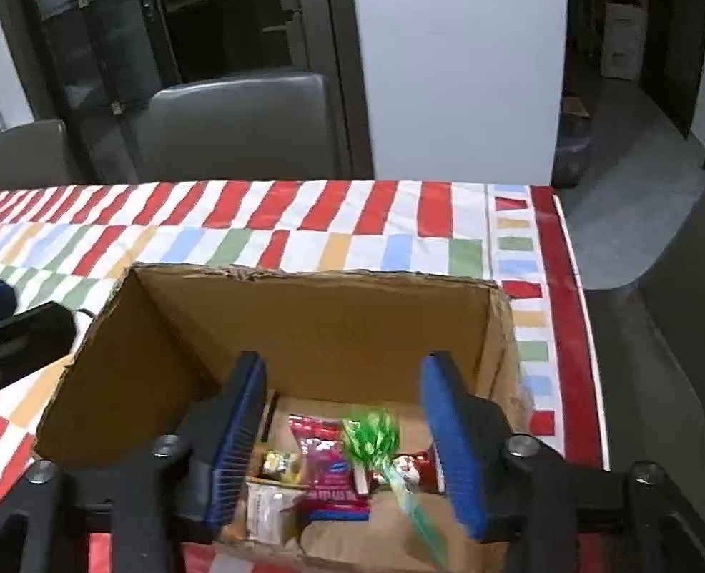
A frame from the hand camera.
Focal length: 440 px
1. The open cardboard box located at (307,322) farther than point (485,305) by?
3.7 centimeters
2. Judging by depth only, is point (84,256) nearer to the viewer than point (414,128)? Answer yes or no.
yes
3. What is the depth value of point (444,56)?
111.0 centimeters
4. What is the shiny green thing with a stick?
It looks like a wrapped lollipop.
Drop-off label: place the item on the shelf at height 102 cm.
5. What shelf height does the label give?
The label gives a shelf height of 102 cm.
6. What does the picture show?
A gripper with blue-lined fingers reaches into an open cardboard box holding small wrapped items, on a table with a colorful striped cloth.
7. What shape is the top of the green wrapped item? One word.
Round
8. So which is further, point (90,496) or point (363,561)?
point (363,561)
